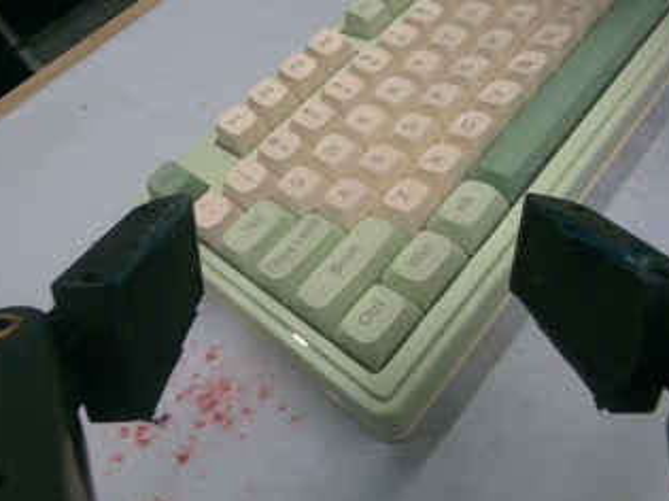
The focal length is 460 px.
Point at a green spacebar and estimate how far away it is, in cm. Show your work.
Pixel: (512, 162)
Edge pixels: (555, 75), (592, 107)
Span in the image = sqrt((592 - 555)**2 + (107 - 75)**2) = 49 px
Physical span ~ 1.7 cm
Depth = focal length * physical span / span in the image = 460 * 1.7 / 49 = 16.0 cm
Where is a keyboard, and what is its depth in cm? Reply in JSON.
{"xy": [447, 105], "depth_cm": 17.2}
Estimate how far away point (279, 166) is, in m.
0.176
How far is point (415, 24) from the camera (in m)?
0.203
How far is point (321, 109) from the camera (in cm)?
18.5
